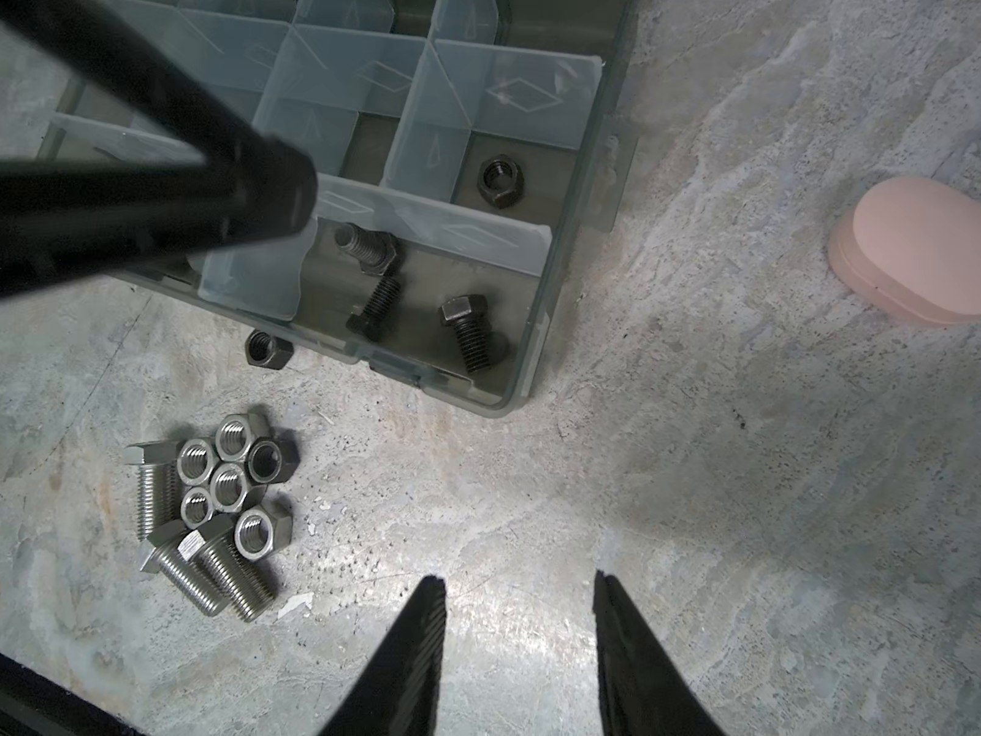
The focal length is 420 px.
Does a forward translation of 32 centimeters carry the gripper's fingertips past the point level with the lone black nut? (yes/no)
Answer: yes
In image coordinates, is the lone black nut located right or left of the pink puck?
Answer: left
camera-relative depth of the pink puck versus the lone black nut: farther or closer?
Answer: closer
